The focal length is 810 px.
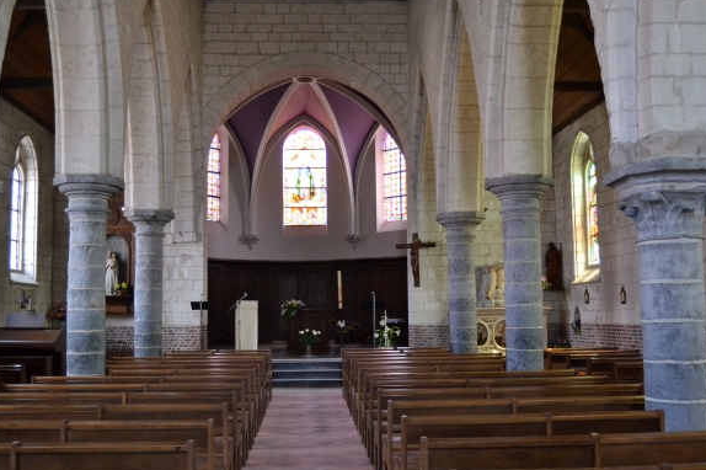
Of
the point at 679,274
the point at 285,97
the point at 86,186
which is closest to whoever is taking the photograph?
the point at 679,274

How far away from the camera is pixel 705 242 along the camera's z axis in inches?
498

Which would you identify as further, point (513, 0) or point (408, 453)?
point (513, 0)

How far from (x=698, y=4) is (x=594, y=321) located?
1238 cm

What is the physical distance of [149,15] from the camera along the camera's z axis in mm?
12722

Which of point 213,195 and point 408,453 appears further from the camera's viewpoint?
point 213,195

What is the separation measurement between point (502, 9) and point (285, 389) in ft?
28.2

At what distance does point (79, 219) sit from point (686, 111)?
6.68m

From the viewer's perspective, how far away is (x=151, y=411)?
5.94 meters

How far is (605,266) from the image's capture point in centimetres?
1704

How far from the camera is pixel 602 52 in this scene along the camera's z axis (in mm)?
6444

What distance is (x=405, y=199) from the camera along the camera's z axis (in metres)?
24.4

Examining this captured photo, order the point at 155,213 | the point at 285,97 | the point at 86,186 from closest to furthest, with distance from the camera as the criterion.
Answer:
the point at 86,186 < the point at 155,213 < the point at 285,97

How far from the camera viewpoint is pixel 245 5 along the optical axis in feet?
58.3

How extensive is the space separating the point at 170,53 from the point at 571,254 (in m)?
10.5

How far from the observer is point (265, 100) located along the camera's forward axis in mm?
23440

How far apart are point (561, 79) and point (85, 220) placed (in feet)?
34.6

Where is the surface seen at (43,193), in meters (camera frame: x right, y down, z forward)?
(-7.16, -0.95, 18.45)

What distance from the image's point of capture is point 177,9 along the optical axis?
1434 centimetres

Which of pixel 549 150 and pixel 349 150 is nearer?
pixel 549 150

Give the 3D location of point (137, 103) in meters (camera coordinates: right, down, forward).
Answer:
(-3.54, -2.15, 13.11)

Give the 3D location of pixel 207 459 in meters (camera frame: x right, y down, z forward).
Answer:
(-1.01, 1.56, 5.58)

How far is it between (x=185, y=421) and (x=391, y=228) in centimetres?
1922
